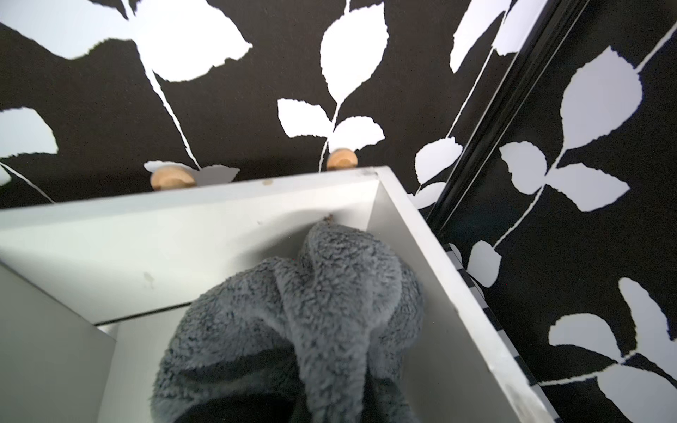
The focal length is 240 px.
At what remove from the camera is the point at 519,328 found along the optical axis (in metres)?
0.42

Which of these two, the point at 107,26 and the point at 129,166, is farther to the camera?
the point at 129,166

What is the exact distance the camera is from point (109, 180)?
31.8 centimetres

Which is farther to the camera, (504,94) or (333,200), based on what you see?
(504,94)

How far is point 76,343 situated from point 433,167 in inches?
19.74

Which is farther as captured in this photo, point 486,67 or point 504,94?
point 504,94

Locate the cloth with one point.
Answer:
(311, 311)

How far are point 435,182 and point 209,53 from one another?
437mm

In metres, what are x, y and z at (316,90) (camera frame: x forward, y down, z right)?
(0.304, -0.152, -0.024)

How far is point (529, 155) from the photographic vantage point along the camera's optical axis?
1.220 ft

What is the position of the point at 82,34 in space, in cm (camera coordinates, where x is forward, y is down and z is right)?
(21.5, -15.5, -22.9)

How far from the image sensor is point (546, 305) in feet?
1.23

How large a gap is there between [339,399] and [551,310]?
46.4cm

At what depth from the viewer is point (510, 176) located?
40.6cm

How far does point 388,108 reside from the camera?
1.144 feet

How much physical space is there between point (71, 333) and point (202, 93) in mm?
240

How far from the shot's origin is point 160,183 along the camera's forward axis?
0.14 meters

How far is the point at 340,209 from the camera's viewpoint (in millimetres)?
143
